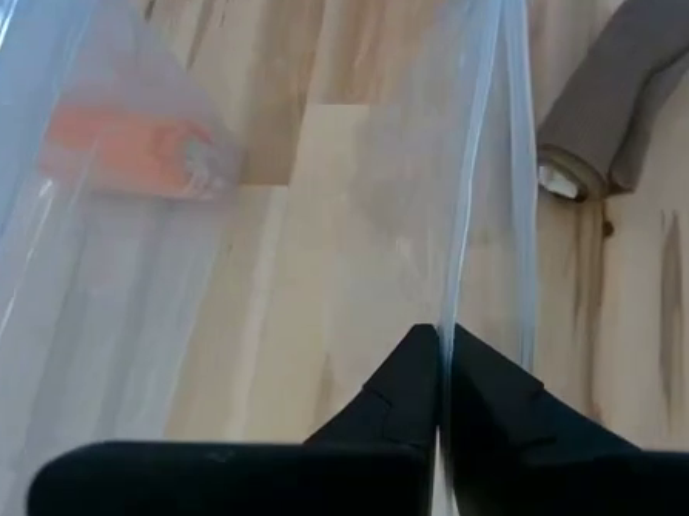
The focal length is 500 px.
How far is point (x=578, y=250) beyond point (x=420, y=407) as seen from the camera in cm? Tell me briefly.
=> Point (x=578, y=250) is 16.9 centimetres farther back.
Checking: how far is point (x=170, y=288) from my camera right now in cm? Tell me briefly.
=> I'd estimate 28.9 centimetres.
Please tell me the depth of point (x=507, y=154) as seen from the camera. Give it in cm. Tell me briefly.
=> Its depth is about 25.8 centimetres.
